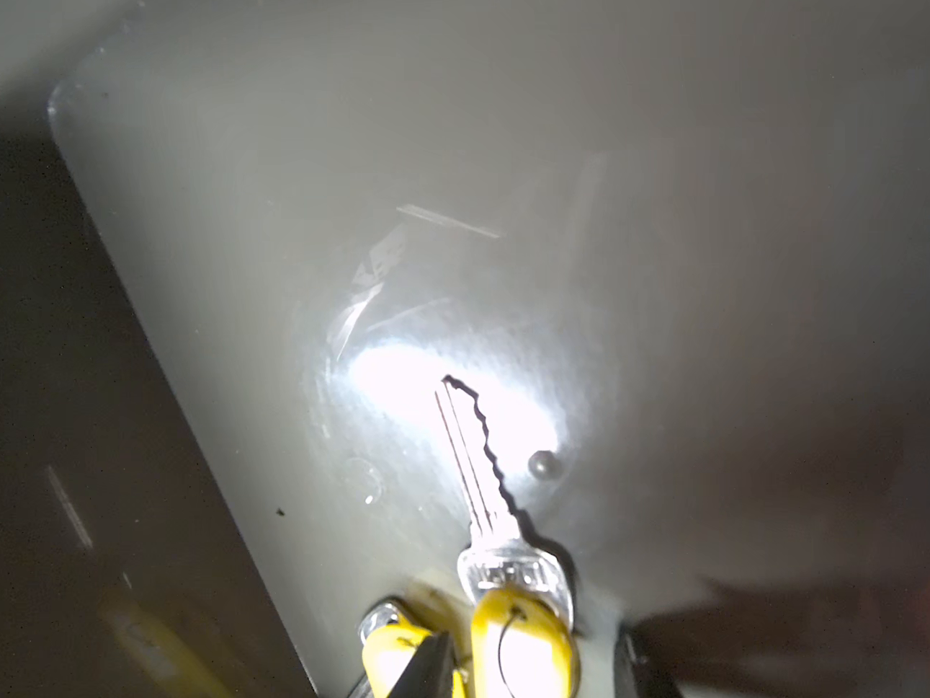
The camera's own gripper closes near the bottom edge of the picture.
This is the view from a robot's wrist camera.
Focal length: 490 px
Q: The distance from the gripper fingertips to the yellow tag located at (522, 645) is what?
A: 0.4 centimetres
